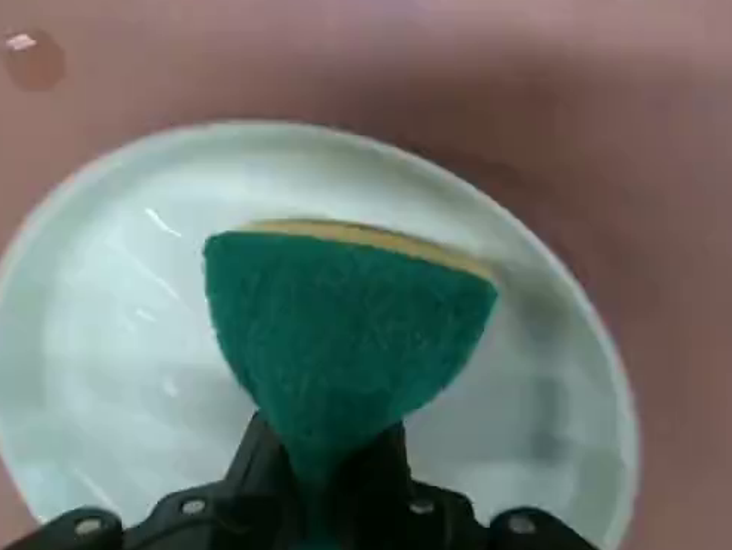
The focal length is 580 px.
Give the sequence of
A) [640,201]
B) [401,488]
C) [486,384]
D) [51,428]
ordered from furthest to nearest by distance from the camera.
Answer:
[51,428] → [486,384] → [640,201] → [401,488]

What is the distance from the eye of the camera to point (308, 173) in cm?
14.5

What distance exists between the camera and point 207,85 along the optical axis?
0.480ft

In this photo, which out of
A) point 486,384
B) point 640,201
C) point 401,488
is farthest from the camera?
point 486,384

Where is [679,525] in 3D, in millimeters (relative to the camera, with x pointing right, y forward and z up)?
(93, 171, -74)

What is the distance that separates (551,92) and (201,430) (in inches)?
5.65

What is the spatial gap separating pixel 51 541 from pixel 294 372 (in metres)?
0.055

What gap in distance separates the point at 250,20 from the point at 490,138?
6.6cm

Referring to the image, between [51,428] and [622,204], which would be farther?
[51,428]

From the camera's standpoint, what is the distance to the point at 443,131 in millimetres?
141

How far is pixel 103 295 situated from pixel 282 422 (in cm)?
7.9

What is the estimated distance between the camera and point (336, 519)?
0.122 metres

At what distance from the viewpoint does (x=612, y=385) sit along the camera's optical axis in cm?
14.0

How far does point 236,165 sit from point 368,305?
0.051 m

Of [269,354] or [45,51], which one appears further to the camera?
[45,51]

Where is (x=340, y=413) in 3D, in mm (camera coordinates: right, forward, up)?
(-6, 129, -31)

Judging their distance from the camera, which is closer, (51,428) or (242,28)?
(242,28)

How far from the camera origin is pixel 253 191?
15.2 cm

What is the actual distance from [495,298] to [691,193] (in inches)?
2.08

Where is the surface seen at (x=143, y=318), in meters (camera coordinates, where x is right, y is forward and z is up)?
(-0.067, 0.174, -0.013)

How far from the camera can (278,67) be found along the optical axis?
14.2 cm

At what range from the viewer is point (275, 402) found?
0.129 m

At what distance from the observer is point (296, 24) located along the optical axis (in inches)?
5.39
